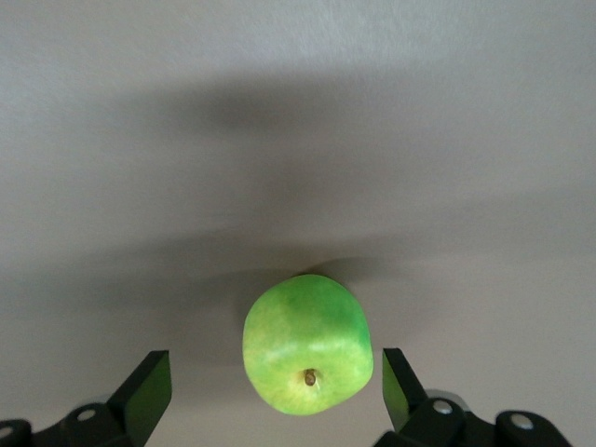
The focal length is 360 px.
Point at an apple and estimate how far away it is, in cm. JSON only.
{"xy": [307, 342], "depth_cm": 19.5}
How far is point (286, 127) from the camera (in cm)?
20.9
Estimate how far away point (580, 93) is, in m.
0.20
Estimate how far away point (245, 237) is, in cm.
23.8
